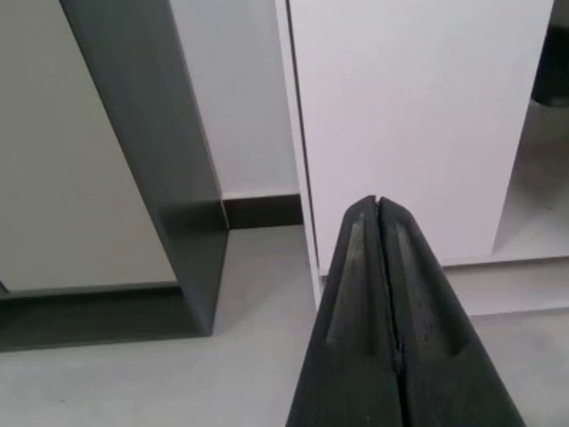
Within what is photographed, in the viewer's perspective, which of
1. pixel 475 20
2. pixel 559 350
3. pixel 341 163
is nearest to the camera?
pixel 475 20

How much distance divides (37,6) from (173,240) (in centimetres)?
29.7

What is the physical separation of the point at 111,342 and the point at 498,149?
63.2 cm

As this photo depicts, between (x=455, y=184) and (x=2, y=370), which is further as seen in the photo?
(x=2, y=370)

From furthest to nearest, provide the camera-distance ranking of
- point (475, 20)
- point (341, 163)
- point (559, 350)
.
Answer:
point (559, 350) → point (341, 163) → point (475, 20)

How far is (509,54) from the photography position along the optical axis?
0.444 meters

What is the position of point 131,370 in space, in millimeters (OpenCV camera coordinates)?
(-231, 240, 736)

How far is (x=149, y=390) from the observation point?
0.708 metres

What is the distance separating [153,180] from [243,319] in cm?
30.5

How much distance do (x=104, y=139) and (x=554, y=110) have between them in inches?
26.93

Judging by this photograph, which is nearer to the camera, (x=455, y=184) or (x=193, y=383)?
(x=455, y=184)

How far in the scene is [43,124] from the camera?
0.508m

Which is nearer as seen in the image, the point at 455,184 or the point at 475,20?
the point at 475,20

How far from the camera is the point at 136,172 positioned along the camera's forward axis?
543 mm

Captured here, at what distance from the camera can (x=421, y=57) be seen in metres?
0.449

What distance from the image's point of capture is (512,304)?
0.700 meters

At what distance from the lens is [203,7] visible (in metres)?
0.696

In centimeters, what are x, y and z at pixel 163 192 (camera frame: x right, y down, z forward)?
(-15.0, -2.5, 61.0)

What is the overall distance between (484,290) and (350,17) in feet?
1.610

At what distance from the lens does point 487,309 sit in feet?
2.317

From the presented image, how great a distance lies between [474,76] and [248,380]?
513 millimetres

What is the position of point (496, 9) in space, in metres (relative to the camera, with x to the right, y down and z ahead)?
(0.193, -0.186, 0.418)

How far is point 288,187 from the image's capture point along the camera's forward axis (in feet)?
2.912
